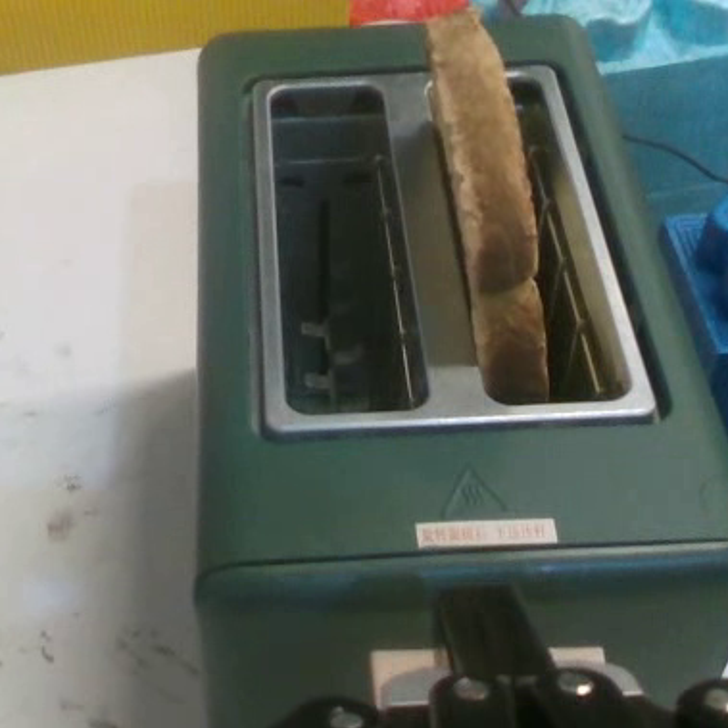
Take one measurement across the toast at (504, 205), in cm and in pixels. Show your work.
Physical size ≈ 1.7 cm
Opposite edges: (455, 214), (531, 201)
Apparent size = √((531 - 455)² + (214 - 201)²) = 77 px
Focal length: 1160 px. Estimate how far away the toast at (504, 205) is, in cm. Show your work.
Distance = focal length · physical size / apparent size = 1160 · 1.7 / 77 = 25.6 cm
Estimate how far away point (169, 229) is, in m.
0.563
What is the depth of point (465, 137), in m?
0.262
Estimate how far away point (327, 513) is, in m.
0.257
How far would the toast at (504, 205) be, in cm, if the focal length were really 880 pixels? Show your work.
Distance = focal length · physical size / apparent size = 880 · 1.7 / 77 = 19.4 cm
